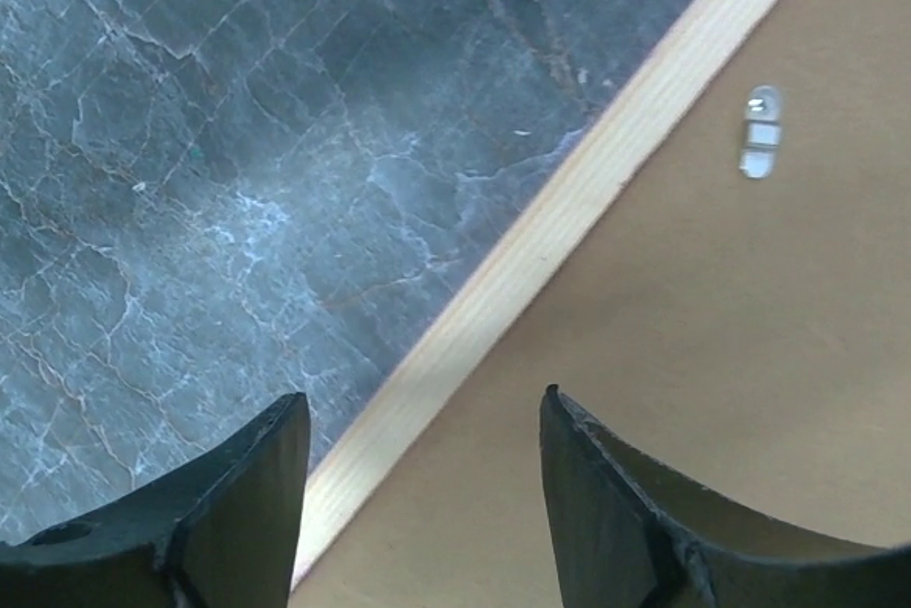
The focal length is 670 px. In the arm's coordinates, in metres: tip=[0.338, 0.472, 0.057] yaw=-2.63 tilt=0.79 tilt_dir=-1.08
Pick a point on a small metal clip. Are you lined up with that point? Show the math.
Small metal clip: at (767, 100)
Going straight down, the gripper lands at: (424, 381)
Error right in the picture ≈ 0.090 m
Error up in the picture ≈ 0.074 m
Picture right, in the arm's axes = (cos(yaw), sin(yaw)) = (cos(-2.63), sin(-2.63)) = (-0.872, -0.490)
Picture up, in the arm's axes = (-sin(yaw), cos(yaw)) = (0.490, -0.872)
Move = error right · picture right + error up · picture up = 0.090 · (-0.872, -0.490) + 0.074 · (0.490, -0.872) = (-0.042, -0.109) m
Target = tip + move = (0.338, 0.472) + (-0.042, -0.109) = (0.296, 0.363) m
Distance to move = √((-0.042)² + (-0.109)²) = 0.117 m
Lined up (within 0.02 m)? 0.117 ≥ 0.02, so no
